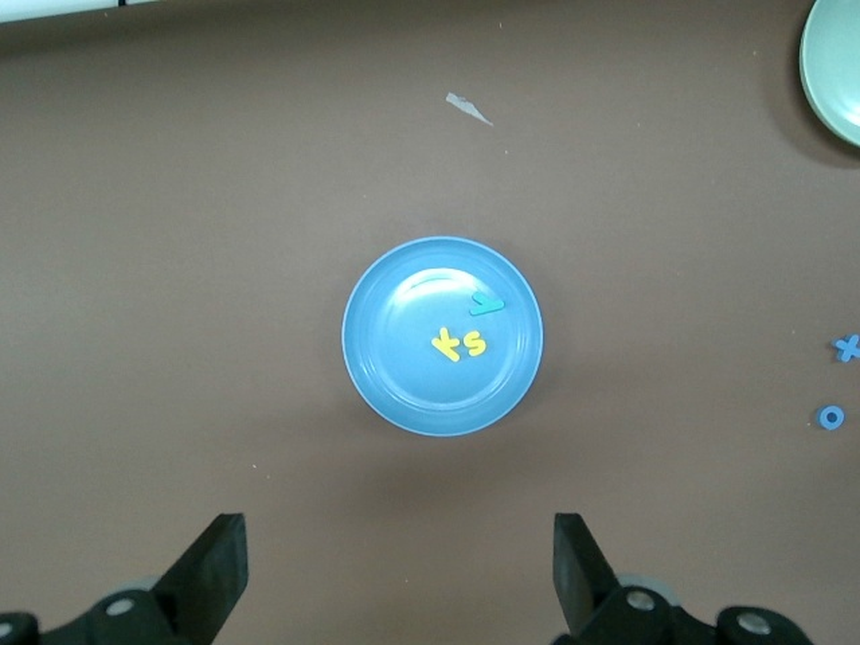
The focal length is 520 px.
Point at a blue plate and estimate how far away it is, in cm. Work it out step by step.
Location: (444, 328)
Edge pixels: (398, 247), (487, 425)
Apparent span = √((487 − 398)² + (425 − 247)²) = 199 px
Physical span ≈ 19.7 cm
Distance from the camera = focal length × physical span / apparent span = 520 × 19.7 / 199 = 51.5 cm
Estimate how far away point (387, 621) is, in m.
0.552
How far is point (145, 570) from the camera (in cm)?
54.9
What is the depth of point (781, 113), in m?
0.526
